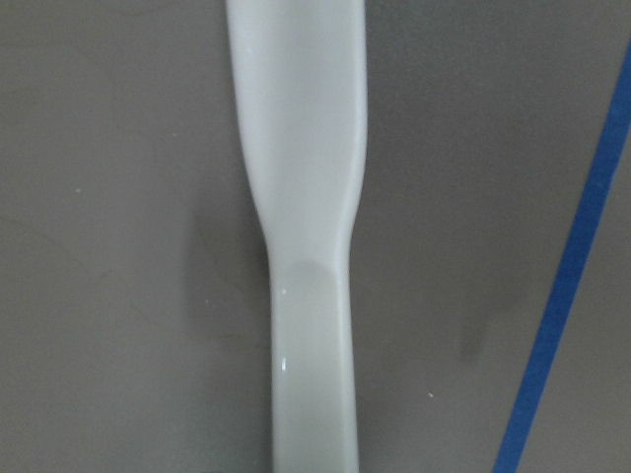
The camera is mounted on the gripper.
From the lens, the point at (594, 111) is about 7 inches away.
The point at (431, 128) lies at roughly 7 inches from the camera.
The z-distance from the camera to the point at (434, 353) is 8 inches.
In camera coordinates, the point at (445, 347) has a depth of 8 inches.
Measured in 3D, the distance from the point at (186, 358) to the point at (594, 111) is 8 inches.
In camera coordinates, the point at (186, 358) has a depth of 8 inches.
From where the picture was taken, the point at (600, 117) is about 7 inches away.
